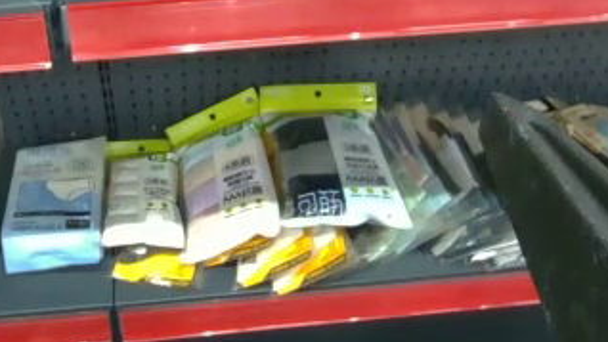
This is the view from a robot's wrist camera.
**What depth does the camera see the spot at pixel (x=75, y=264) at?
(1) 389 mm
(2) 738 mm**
2

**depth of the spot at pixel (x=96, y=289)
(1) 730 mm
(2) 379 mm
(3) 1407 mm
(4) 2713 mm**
1

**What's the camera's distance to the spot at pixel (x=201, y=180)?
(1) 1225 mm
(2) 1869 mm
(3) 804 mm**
3

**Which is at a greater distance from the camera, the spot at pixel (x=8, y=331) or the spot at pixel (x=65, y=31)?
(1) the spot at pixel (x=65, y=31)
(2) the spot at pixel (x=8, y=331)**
2

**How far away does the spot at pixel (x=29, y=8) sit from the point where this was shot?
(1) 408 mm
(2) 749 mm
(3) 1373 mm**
1

